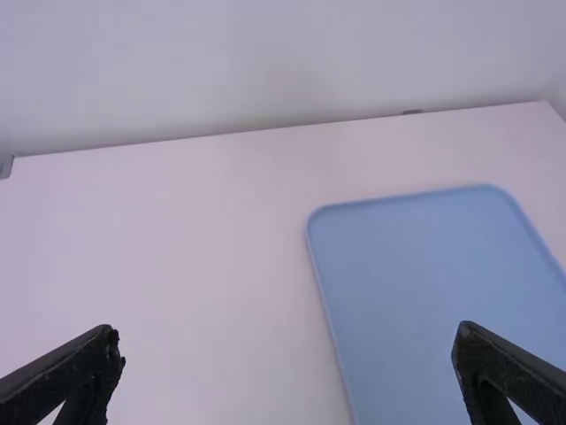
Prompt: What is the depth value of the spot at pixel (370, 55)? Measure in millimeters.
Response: The distance between the lens and the spot at pixel (370, 55) is 431 mm.

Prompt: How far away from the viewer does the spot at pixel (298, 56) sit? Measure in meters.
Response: The spot at pixel (298, 56) lies at roughly 0.410 m from the camera.

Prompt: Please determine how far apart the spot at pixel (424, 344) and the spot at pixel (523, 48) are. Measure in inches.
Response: The spot at pixel (424, 344) and the spot at pixel (523, 48) are 16.8 in apart.

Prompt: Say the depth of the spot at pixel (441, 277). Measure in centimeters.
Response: In this image, the depth of the spot at pixel (441, 277) is roughly 37.5 cm.

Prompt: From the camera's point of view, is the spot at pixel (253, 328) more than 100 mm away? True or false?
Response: True

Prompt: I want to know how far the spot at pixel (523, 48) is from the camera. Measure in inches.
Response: The spot at pixel (523, 48) sits 18.6 in from the camera.

